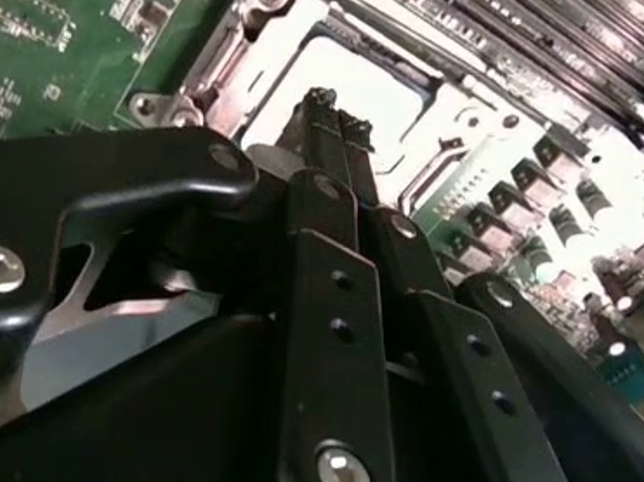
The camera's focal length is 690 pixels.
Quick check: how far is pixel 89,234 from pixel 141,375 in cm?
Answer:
It comes to 2.6 centimetres.
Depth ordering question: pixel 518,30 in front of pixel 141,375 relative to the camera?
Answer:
No
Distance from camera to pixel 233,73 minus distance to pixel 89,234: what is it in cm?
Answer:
Looks like 9.8 centimetres.
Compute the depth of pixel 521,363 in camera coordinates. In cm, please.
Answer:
The camera is 10.9 centimetres from pixel 521,363.
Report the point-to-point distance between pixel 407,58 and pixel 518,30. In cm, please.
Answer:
3.1 centimetres
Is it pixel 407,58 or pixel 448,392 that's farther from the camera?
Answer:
Pixel 407,58, I'd say.
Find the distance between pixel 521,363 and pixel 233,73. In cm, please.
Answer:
Around 11.6 centimetres.
